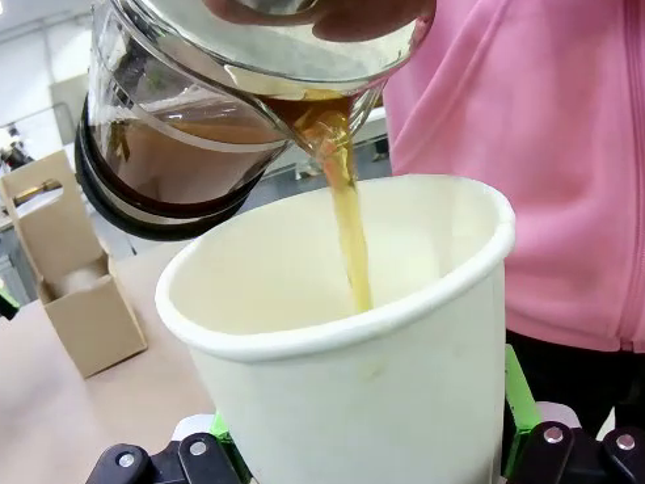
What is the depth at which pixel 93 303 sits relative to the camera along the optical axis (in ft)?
1.48

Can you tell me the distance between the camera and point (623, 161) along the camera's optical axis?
22.1 cm

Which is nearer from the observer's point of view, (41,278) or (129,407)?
(129,407)

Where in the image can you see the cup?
[361, 382]

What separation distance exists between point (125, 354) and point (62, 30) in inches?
250.22

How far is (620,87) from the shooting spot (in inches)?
8.15

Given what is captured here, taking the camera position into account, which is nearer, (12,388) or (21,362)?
(12,388)

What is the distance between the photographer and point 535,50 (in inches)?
9.15

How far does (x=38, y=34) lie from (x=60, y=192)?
20.411ft

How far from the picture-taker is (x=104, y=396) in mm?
420

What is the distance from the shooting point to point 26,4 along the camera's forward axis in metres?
3.97

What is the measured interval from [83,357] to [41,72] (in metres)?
6.22

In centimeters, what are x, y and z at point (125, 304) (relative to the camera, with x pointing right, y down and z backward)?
(-20.7, 6.5, -46.9)

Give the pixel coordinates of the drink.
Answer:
[351, 230]

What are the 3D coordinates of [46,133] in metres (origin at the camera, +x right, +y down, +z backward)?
(-3.568, -1.397, -5.347)

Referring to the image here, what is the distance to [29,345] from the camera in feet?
1.83

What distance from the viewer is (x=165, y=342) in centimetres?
49.3

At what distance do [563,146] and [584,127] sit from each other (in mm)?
17

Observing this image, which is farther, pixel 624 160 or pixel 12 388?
pixel 12 388

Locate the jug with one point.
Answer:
(177,92)
